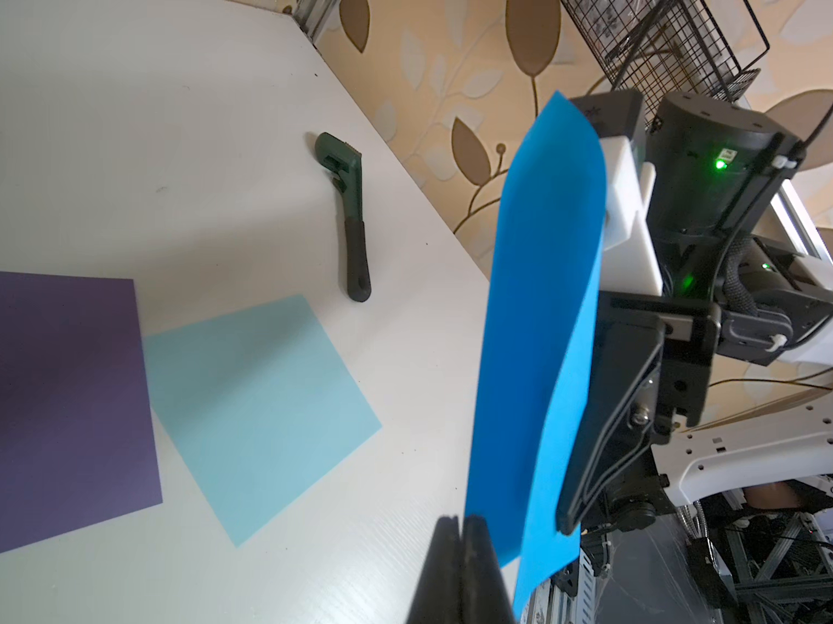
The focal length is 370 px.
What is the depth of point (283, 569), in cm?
24.9
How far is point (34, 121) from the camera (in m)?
0.26
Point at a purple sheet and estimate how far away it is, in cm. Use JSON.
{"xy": [39, 399], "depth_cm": 20.3}
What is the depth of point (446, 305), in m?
0.53
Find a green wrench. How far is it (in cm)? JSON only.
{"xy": [349, 215], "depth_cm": 44.2}
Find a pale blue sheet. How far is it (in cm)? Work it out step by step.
Pixel: (261, 408)
Opposite edges: (208, 319), (309, 487)
Size in the image = √((309 − 208)² + (487 − 319)²) = 196 px
True size ≈ 14.4 cm
Depth = focal length × true size ÷ size in the image = 370 × 14.4 ÷ 196 = 27.2 cm
